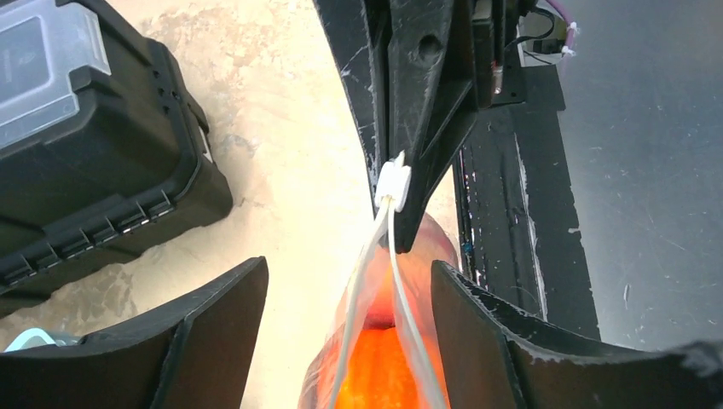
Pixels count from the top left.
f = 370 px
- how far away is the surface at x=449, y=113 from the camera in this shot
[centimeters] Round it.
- Looks like 15 cm.
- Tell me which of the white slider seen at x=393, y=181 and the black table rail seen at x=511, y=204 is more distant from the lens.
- It's the black table rail.
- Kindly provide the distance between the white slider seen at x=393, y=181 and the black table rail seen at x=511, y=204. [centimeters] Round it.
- Approximately 30 cm.
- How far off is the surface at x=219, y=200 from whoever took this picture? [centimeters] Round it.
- Somewhere near 41 cm.
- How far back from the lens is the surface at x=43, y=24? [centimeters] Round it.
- 29 cm.
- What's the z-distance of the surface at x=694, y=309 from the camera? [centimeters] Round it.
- 35 cm or so.
